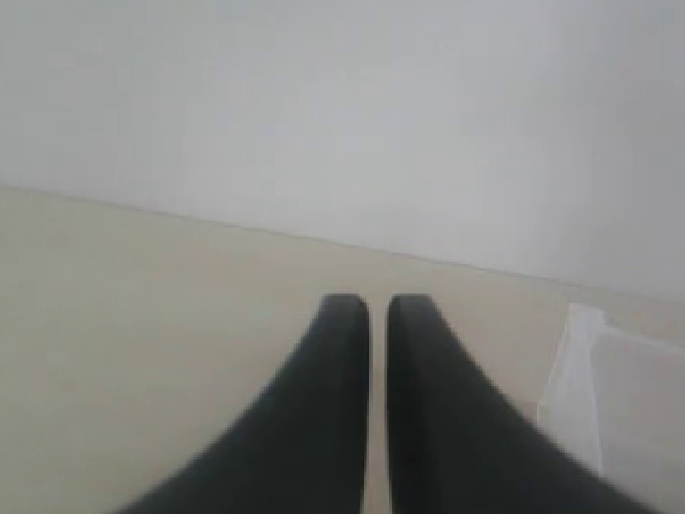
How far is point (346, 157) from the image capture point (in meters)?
0.60

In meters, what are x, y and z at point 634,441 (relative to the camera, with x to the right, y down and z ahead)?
(0.155, 0.097, 0.476)

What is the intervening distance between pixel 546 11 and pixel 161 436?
0.33 metres

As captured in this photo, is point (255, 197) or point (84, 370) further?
point (255, 197)

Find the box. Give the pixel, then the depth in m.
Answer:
[657,398], 0.495 m

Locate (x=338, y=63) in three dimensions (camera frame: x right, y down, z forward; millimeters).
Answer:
(-3, -127, 568)

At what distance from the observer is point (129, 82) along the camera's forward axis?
1.980 feet

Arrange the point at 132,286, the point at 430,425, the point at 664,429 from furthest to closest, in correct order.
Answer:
1. the point at 132,286
2. the point at 664,429
3. the point at 430,425

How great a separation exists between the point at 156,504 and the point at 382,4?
1.665ft

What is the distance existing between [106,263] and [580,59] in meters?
0.34

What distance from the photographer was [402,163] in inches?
23.51

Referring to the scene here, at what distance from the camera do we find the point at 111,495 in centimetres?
42.4

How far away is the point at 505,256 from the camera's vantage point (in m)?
0.62

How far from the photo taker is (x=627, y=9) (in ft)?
1.69

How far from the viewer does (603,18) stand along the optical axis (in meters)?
0.52

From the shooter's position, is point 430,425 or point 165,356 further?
point 165,356

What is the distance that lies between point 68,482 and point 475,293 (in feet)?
1.01

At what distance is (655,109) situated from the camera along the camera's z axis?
0.55 meters
